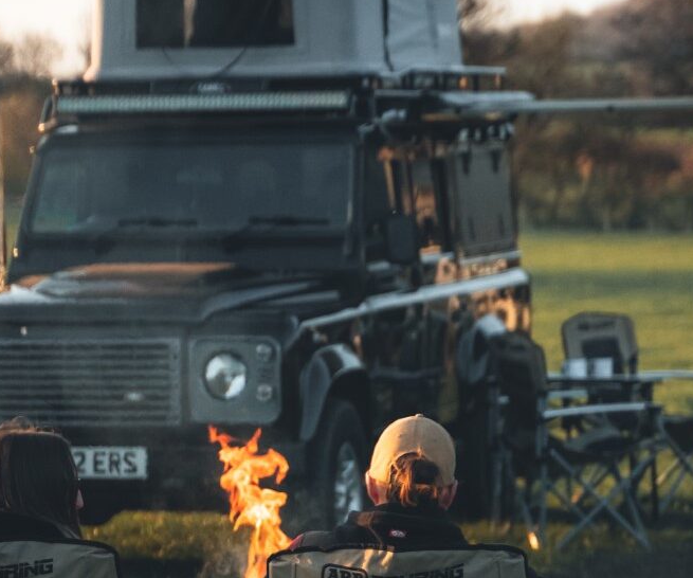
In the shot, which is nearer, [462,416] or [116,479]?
[116,479]

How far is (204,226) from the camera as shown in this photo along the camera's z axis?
18.6 metres

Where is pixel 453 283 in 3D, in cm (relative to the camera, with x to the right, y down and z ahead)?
(61, -3, 2080)

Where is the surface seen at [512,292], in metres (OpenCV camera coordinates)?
(1.05, 0.02, 23.11)

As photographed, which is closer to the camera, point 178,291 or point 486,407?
point 178,291

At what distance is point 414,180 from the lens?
65.6ft

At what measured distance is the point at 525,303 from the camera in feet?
77.5

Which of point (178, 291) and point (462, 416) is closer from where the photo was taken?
point (178, 291)

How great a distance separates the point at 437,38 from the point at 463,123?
3.45 feet

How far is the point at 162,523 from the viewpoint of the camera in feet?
68.5

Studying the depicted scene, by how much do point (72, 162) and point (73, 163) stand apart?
0.05 feet

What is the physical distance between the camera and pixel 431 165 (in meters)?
20.6

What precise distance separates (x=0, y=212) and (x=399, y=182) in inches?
83.7

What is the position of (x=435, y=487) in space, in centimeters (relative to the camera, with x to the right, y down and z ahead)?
(20, 45, 837)

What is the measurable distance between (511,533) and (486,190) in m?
3.23

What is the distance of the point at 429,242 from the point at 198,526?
2.13 m

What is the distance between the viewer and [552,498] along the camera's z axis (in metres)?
22.6

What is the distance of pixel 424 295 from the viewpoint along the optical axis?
19762 mm

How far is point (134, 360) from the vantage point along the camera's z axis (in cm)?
1685

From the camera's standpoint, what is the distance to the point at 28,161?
19.8m

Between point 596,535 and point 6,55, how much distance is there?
73.6 feet
